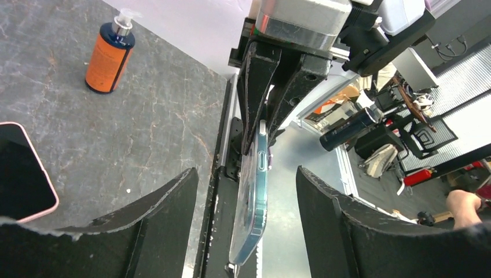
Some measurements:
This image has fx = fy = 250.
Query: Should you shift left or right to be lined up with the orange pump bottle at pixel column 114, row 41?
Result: Left
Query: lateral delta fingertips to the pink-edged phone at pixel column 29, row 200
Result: 11.7 inches left
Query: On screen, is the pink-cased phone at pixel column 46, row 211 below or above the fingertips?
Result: Below
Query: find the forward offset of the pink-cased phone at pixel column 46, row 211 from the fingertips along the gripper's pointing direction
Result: Approximately 2.4 inches
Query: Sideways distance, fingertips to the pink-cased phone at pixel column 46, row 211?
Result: 11.0 inches left
